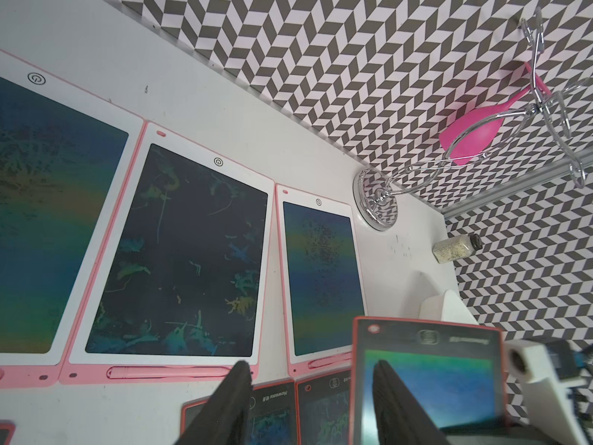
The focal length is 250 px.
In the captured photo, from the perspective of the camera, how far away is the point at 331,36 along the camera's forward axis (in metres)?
0.429

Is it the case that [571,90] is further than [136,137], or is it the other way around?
[571,90]

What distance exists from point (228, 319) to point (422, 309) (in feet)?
1.536

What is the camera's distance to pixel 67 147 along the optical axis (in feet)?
0.906

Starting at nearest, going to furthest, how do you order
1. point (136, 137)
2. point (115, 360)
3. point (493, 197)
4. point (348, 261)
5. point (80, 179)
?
point (115, 360)
point (80, 179)
point (136, 137)
point (348, 261)
point (493, 197)

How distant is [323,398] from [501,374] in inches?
9.02

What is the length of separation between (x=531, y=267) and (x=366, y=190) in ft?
1.763

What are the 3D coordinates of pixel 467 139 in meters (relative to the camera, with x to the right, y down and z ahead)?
(0.340, -0.154, 0.502)

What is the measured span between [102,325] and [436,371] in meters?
0.333

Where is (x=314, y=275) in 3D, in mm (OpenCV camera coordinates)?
(32, 88, 428)

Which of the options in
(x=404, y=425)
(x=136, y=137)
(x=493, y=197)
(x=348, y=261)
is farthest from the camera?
(x=493, y=197)

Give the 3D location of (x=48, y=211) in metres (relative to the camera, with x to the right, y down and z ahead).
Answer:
(-0.247, -0.009, 0.248)

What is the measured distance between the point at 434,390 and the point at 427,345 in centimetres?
3.8

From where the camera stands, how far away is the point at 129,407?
0.234 metres

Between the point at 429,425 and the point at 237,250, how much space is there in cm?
31.8

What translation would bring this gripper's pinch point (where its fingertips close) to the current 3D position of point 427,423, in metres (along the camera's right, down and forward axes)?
(0.033, -0.007, -0.031)

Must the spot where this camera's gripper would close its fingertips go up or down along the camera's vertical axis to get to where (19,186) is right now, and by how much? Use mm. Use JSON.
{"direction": "up", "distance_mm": 87}

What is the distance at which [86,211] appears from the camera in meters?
0.266

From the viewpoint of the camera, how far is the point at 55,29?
31.4 cm

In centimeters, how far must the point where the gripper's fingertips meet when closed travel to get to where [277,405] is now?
28.5

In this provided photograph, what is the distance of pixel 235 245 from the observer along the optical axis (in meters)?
0.356

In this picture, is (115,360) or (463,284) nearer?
(115,360)

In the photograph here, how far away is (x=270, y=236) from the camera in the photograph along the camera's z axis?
1.306ft

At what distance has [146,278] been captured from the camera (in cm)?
27.8

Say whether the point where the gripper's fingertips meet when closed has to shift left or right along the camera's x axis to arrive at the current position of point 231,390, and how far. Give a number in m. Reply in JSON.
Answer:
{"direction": "left", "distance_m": 0.019}

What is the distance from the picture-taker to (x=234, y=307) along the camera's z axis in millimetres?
326

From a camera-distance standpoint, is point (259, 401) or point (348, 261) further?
point (348, 261)
